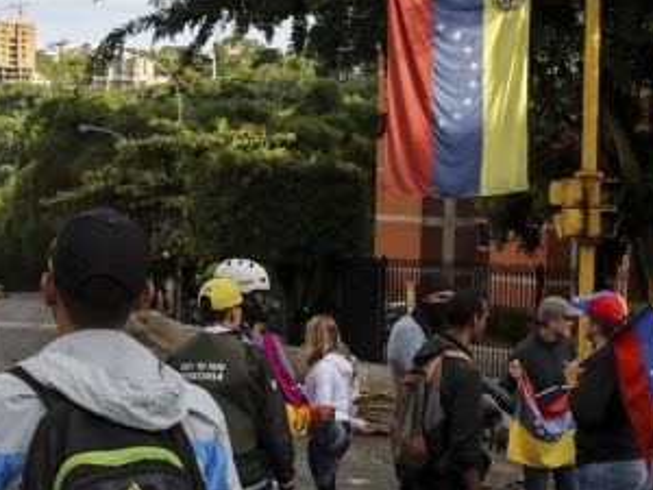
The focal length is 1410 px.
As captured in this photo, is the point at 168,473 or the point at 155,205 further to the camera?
the point at 155,205

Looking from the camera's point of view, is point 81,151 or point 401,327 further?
point 81,151

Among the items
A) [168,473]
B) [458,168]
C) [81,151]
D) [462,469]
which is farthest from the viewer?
[81,151]

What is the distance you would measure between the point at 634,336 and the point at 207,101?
50.2m

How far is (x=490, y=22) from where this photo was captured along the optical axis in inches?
509

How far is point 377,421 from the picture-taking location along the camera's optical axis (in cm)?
1721

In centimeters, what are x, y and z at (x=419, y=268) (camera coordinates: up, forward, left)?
(-43, 2505, -165)

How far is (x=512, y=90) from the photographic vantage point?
41.7 ft

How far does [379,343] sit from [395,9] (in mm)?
13008

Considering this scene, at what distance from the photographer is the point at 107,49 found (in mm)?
18753

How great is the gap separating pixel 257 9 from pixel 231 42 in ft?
4.60

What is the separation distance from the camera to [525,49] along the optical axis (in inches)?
504

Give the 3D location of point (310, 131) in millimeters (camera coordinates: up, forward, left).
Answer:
(3546, 44400, 500)

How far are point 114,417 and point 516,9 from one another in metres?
10.8

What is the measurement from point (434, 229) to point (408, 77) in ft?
126

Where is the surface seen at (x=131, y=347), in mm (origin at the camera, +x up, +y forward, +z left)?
(-204, 2840, 386)

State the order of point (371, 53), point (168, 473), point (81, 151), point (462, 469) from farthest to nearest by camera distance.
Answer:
point (81, 151) > point (371, 53) > point (462, 469) > point (168, 473)

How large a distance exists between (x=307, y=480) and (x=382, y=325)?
40.8 feet

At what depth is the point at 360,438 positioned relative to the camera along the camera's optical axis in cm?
1683

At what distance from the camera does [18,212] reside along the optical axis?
77.7 m

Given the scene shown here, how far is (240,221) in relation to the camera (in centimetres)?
3016

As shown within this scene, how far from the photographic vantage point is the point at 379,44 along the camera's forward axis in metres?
20.2

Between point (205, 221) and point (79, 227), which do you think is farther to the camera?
point (205, 221)
